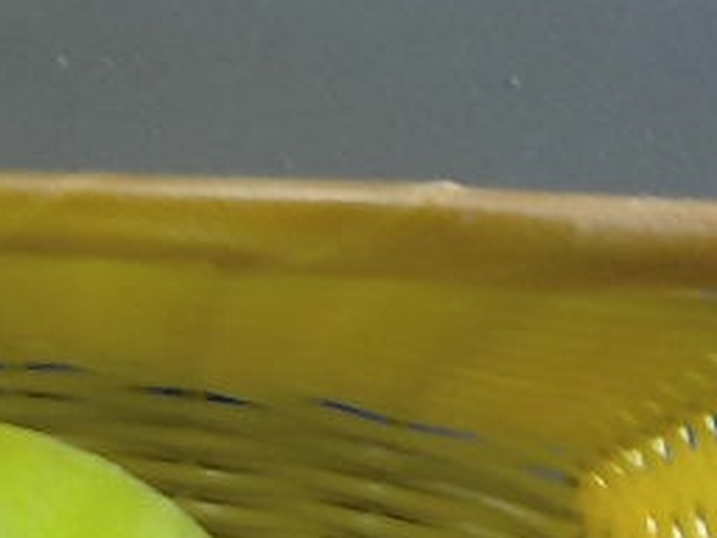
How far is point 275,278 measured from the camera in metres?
0.17

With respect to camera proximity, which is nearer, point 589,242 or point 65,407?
point 589,242

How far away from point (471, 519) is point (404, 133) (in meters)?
0.07

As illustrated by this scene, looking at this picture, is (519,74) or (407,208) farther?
(519,74)

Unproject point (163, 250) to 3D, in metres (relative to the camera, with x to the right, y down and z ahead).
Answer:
(-0.025, -0.002, 0.164)

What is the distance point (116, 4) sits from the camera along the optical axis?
0.23 metres

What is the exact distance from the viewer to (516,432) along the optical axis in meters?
0.22

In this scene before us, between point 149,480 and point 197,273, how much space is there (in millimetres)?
62

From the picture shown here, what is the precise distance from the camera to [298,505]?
221 mm

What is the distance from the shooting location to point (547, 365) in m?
0.19

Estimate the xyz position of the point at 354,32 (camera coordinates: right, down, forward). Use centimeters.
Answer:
(-0.1, -4.2, 22.9)

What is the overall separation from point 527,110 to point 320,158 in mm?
37

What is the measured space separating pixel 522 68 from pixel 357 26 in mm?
29

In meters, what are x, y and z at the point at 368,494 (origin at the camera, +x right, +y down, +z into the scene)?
(0.001, 0.038, 0.221)

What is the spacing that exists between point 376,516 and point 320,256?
0.07 m

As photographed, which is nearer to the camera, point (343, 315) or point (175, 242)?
point (175, 242)

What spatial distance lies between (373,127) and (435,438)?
0.05m

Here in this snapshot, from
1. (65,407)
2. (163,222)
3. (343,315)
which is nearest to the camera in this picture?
(163,222)

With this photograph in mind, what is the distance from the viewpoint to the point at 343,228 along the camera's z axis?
16.3 cm

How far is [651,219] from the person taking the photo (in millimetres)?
165

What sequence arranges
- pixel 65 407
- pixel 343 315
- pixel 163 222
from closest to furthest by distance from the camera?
pixel 163 222
pixel 343 315
pixel 65 407

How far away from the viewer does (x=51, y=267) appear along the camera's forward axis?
0.550 feet

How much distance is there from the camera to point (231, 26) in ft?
0.75
